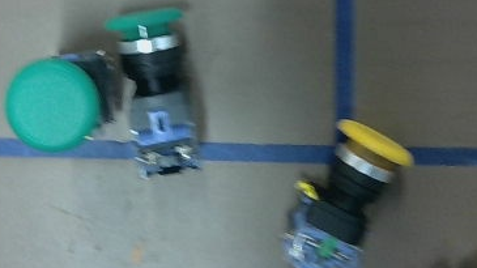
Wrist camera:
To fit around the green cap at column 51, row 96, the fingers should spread 38 mm.
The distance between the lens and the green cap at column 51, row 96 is 246 mm.
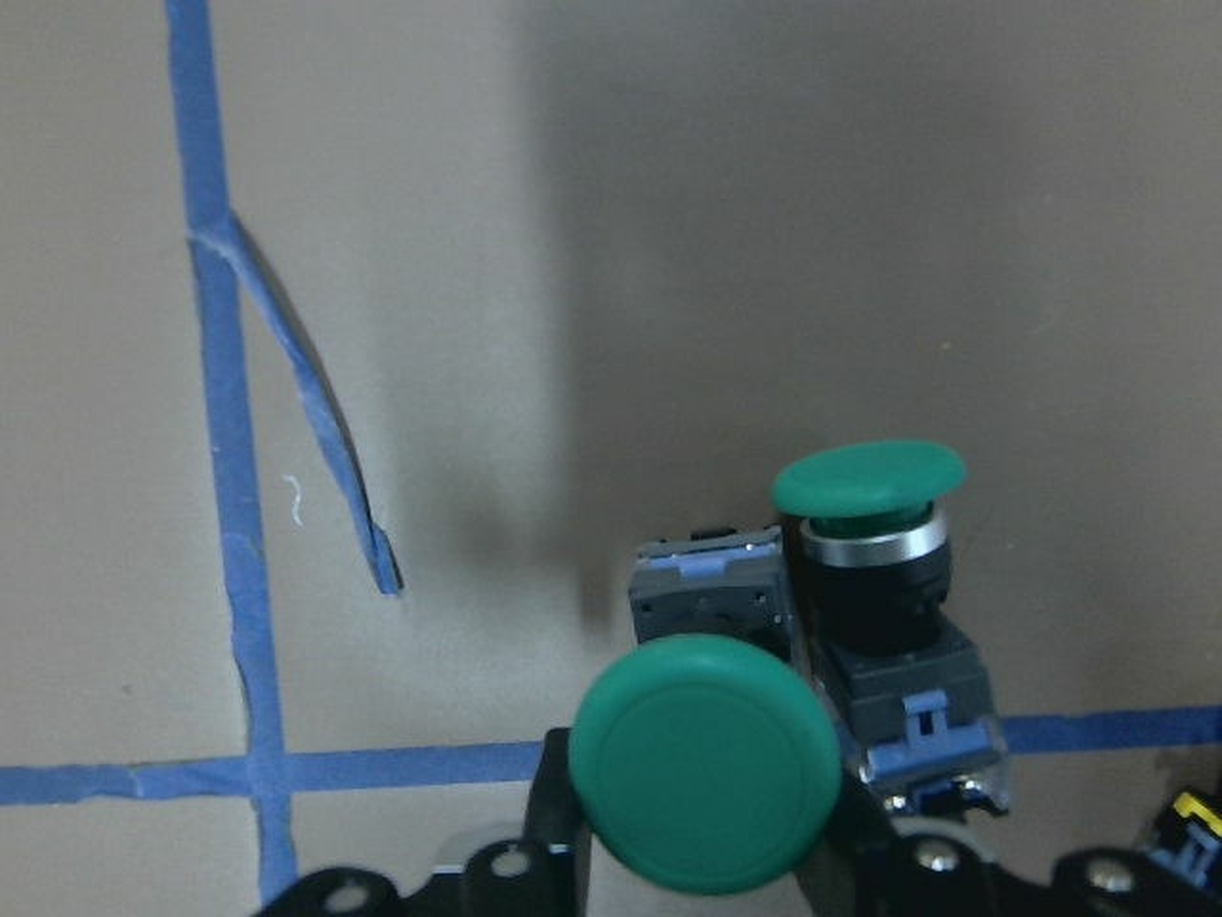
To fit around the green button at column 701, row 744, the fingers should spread 38 mm.
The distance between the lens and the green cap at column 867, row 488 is 170 mm.
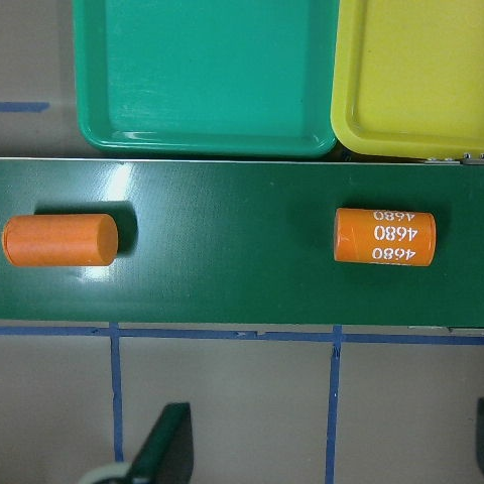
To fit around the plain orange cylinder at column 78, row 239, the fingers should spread 43 mm.
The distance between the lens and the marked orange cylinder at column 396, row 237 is 391 mm.
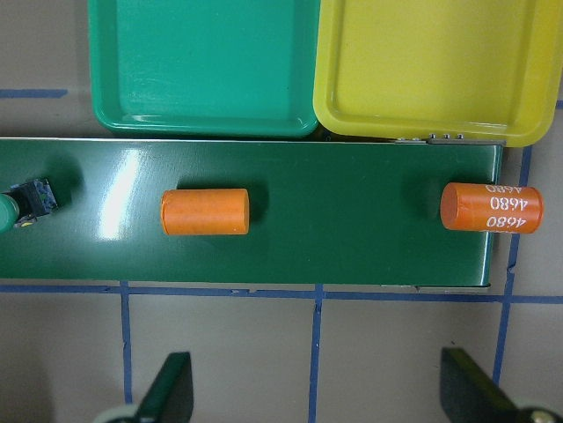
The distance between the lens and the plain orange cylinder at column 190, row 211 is 388 mm.
